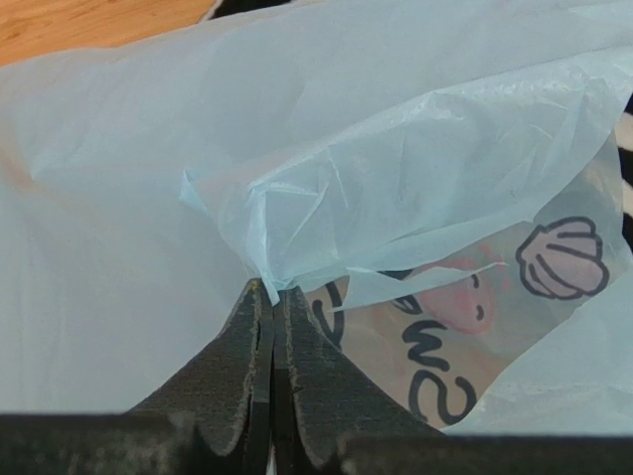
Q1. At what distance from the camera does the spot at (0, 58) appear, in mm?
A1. 446

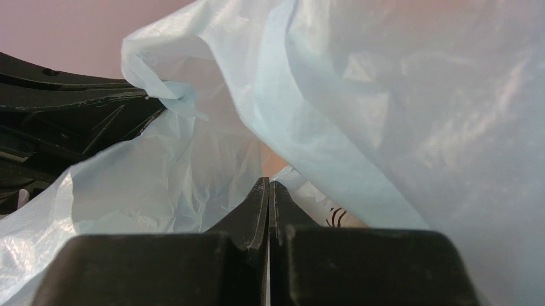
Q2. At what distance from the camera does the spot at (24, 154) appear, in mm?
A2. 172

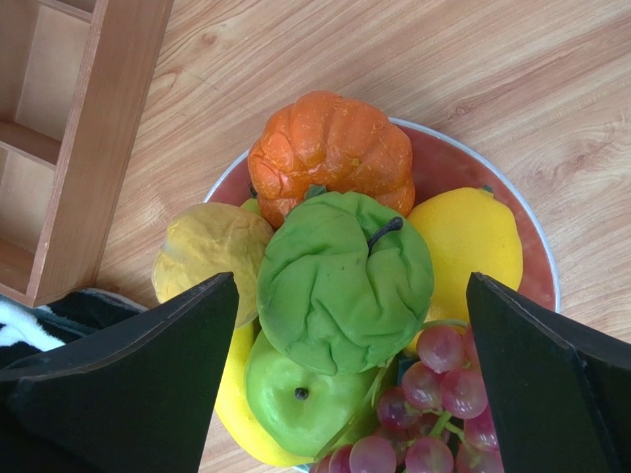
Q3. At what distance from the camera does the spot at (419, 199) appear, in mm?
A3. 233

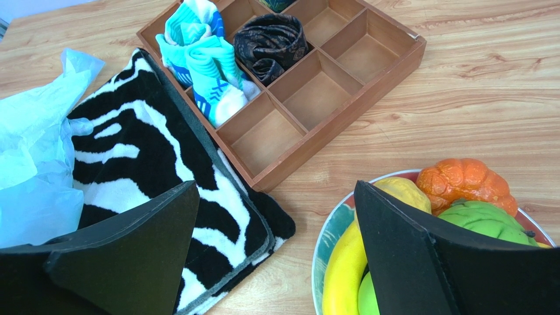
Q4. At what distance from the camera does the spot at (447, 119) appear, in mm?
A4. 328

